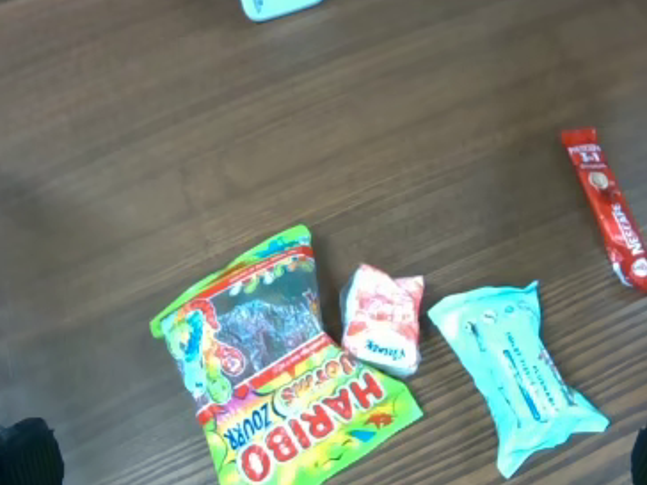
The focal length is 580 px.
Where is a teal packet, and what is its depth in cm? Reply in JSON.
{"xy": [487, 317], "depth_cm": 40.3}
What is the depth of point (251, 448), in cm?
37.5
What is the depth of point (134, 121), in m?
0.53
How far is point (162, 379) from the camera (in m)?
0.42
